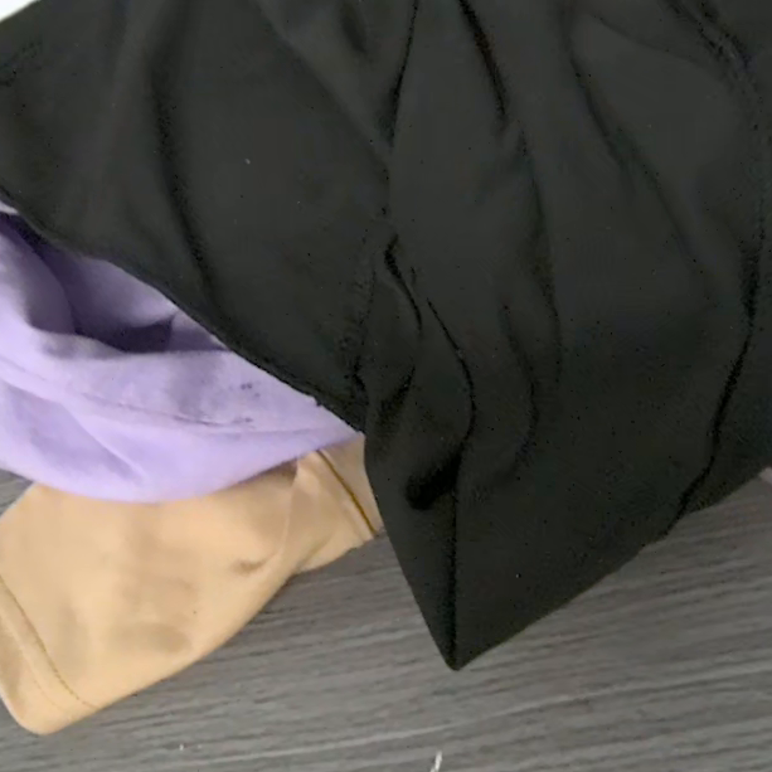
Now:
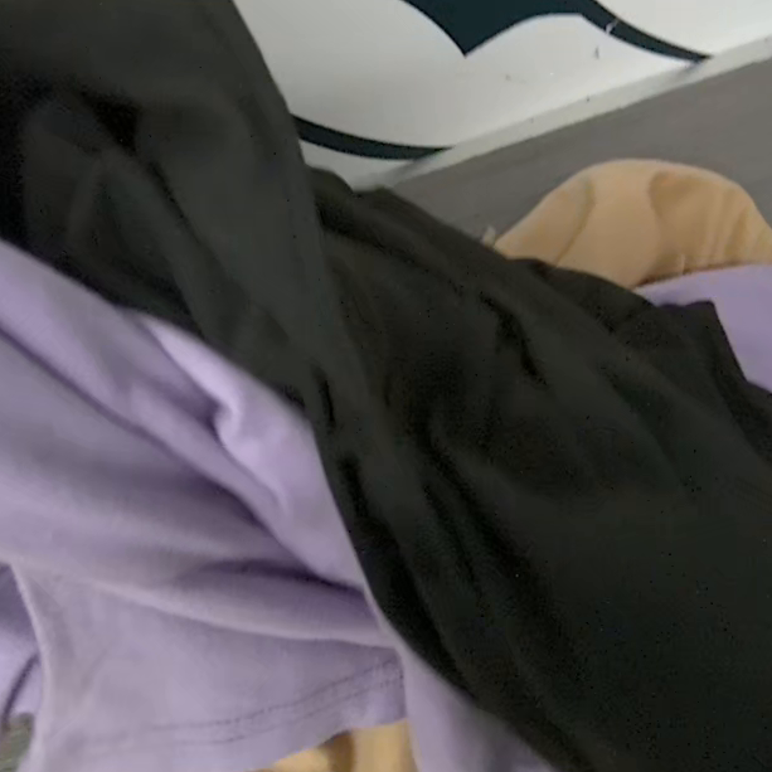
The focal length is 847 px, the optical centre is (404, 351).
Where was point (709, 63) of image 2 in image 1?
out of view
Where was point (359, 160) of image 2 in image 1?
out of view
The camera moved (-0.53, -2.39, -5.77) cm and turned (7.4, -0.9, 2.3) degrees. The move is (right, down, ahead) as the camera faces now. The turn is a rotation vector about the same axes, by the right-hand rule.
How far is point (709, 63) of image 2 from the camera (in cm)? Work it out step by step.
Same point in image 1: out of view, so can't triangulate
Depth by eye ≈ 46.0 cm
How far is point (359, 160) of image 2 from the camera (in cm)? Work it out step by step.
Same point in image 1: out of view, so can't triangulate
Depth by eye ≈ 49.1 cm
